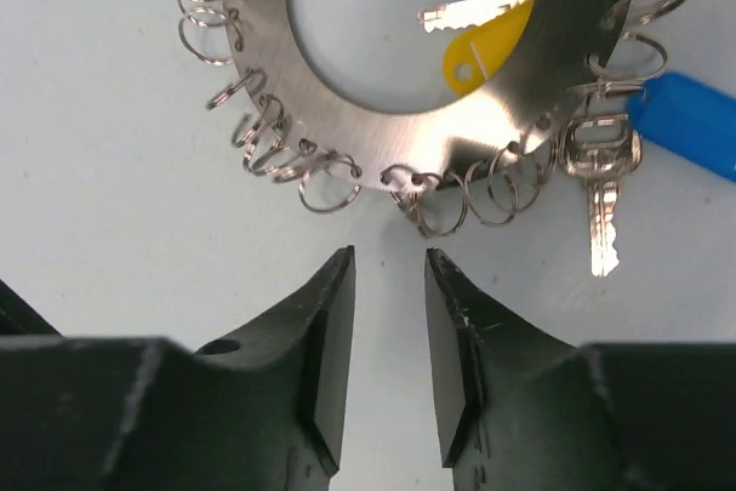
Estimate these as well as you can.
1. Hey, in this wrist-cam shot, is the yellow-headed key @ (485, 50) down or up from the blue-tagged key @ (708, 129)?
up
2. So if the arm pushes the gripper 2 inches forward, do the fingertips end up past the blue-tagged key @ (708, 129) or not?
yes
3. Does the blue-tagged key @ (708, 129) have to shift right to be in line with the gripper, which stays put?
no
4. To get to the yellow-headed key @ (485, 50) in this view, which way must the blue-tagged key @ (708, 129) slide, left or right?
left
